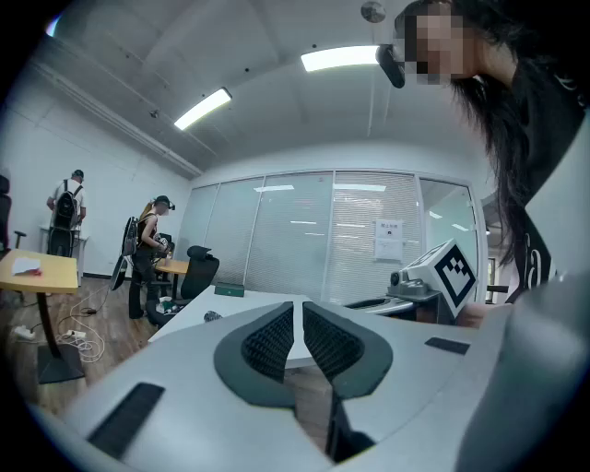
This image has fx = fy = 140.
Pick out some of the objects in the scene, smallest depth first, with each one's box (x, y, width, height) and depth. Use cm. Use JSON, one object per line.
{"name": "dark green box", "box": [215, 282, 29, 15], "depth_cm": 99.1}
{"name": "black office chair", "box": [174, 246, 45, 60], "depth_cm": 129.0}
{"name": "white paper sign", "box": [374, 218, 29, 43], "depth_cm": 136.2}
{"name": "wooden table", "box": [155, 259, 34, 41], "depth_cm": 149.0}

